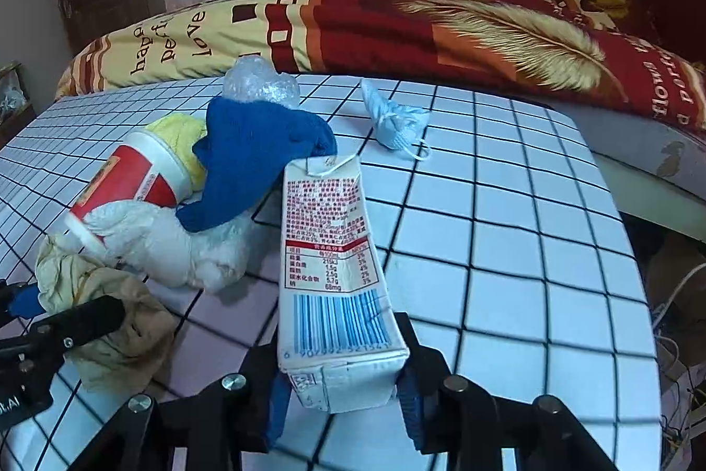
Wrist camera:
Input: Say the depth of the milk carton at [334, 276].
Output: 10.5 cm
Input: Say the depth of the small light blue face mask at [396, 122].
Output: 22.2 cm
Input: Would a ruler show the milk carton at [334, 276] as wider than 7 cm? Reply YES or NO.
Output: NO
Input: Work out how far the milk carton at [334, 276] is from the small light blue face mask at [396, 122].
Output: 15.8 cm
